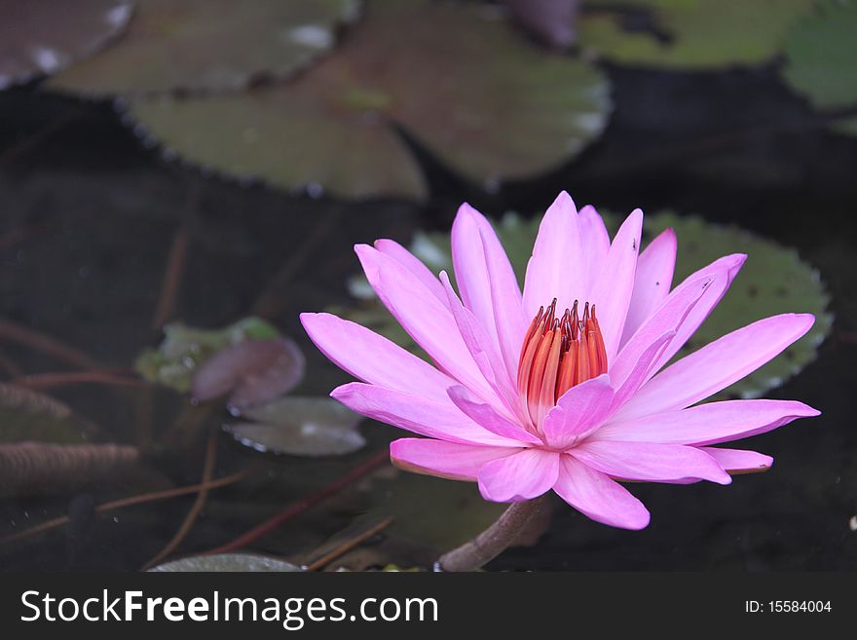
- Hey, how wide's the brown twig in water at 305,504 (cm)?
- About 0.3 cm.
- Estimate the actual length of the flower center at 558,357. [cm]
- I'd say 3.6 cm.
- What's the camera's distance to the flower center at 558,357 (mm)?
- Around 387 mm.
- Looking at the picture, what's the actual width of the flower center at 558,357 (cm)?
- Around 2.3 cm, I'd say.
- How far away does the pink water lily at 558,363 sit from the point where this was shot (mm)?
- Close to 387 mm.
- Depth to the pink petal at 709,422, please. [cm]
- Estimated at 37.9 cm.
